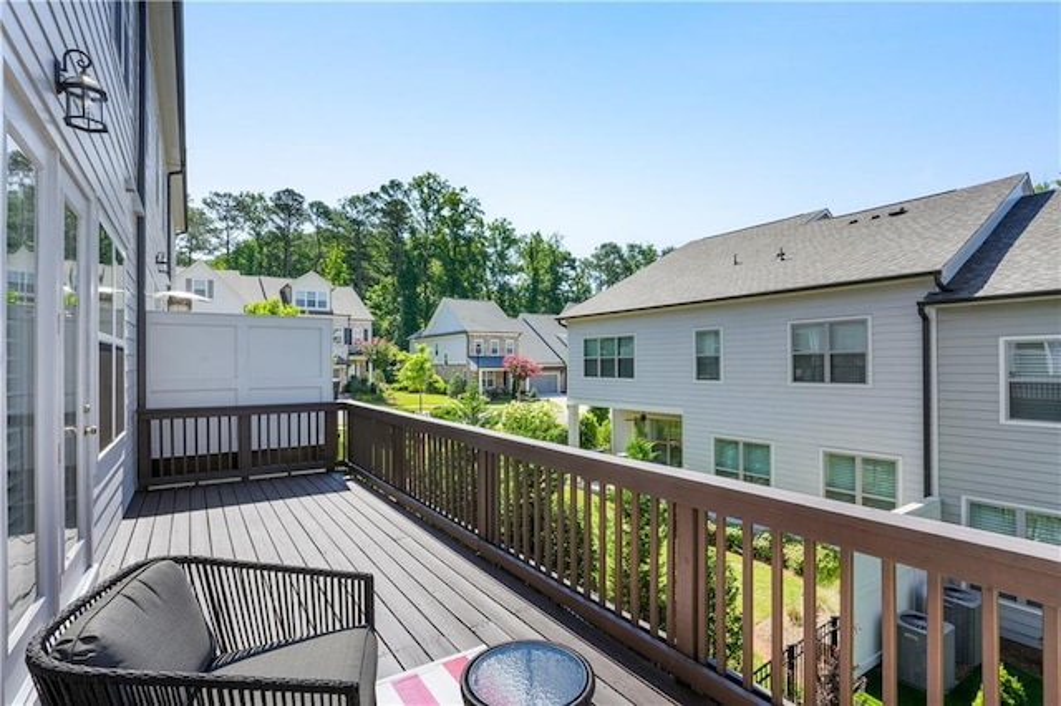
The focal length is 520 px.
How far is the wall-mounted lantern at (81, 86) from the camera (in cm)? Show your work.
Edge pixels: (69, 48), (93, 134)
True span ≈ 39.8 cm
Apparent span = √((93 - 69)² + (134 - 48)²) = 89 px
Distance = focal length · true span / apparent span = 520 · 39.8 / 89 = 232.5 cm
